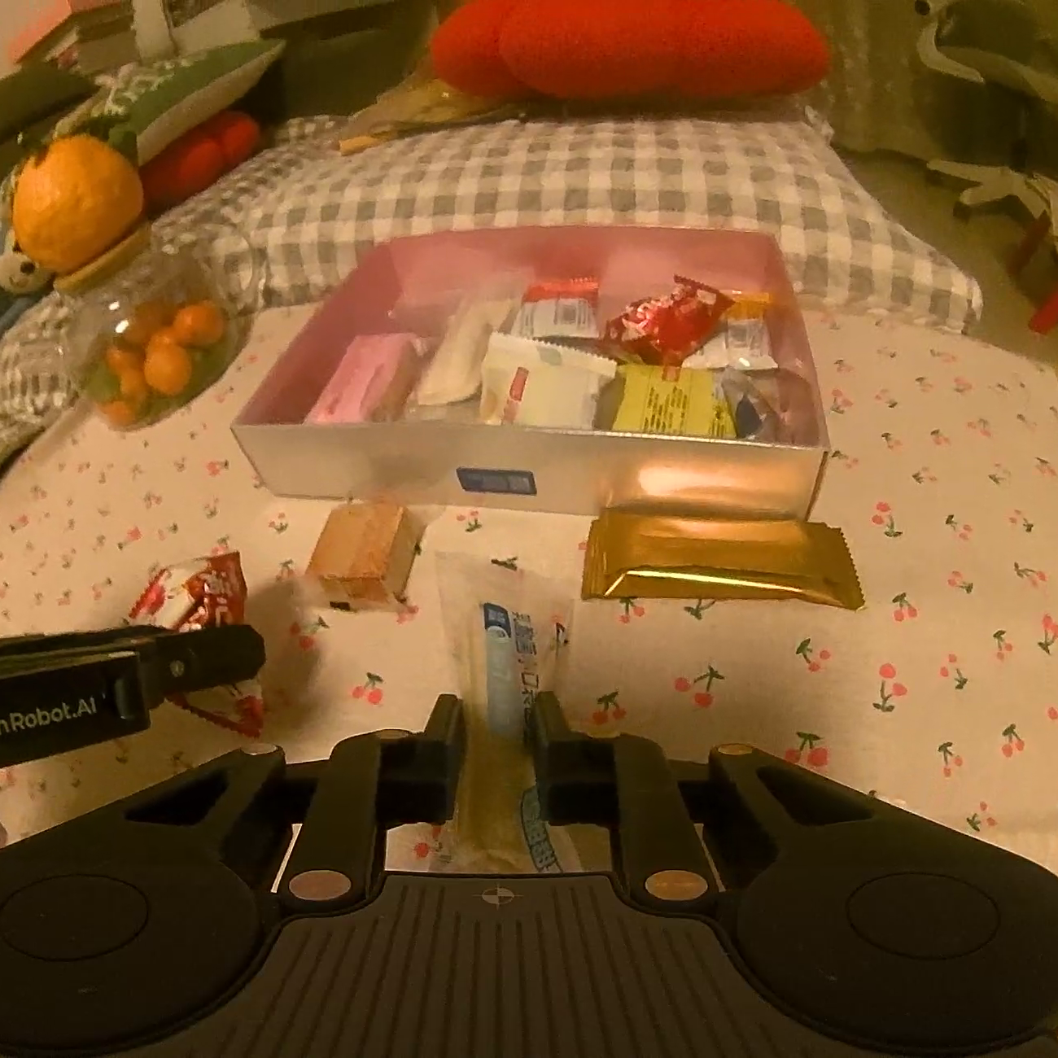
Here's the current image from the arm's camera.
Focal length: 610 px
Determine the physical width of the tan wafer packet at (362, 554). Use cm. Roughly is fine. Tell me briefly. Just about 4 centimeters.
please estimate depth for the gold bar packet at (723, 560)
Use cm. Roughly is fine. Tell me briefly. 21 centimeters.
